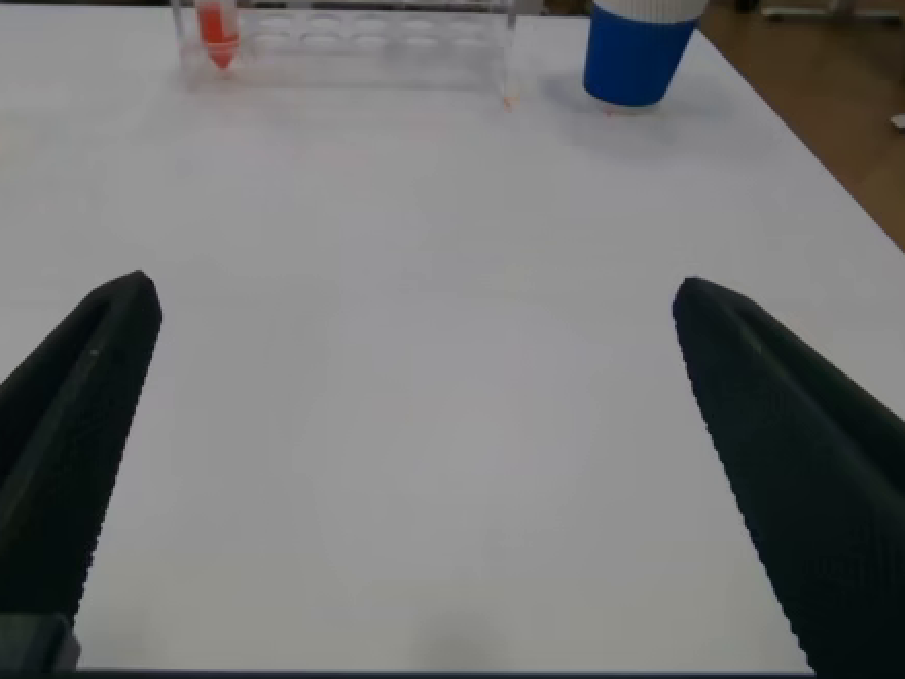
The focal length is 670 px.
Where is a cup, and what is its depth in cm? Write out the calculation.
Position in the image: (622, 50)
Endpoints: (591, 22), (689, 35)
Size in the image = √((689 − 591)² + (35 − 22)²) = 99 px
Actual size ≈ 6.4 cm
Depth = focal length × actual size / size in the image = 670 × 6.4 / 99 = 43.3 cm
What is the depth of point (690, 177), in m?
0.425
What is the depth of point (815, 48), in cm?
245.3
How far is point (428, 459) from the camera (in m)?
0.272
